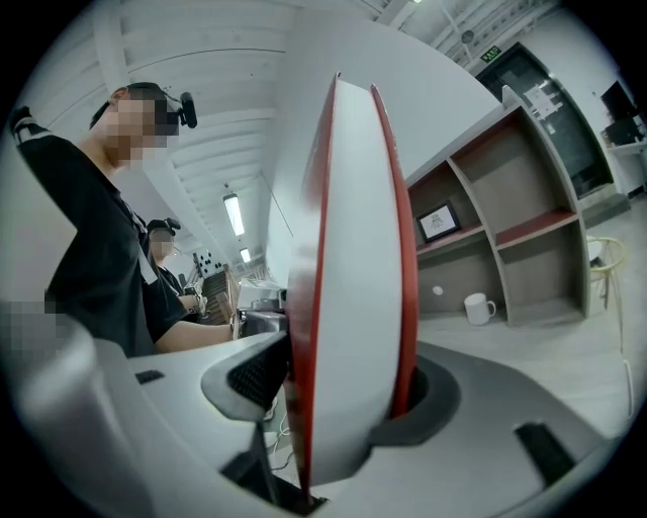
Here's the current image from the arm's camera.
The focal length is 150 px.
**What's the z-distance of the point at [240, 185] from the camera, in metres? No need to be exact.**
about 2.1 meters

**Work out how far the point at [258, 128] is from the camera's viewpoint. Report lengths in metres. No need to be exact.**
about 1.4 meters

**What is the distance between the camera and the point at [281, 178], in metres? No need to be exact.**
about 1.6 meters

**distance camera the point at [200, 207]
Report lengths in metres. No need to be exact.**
about 2.0 meters

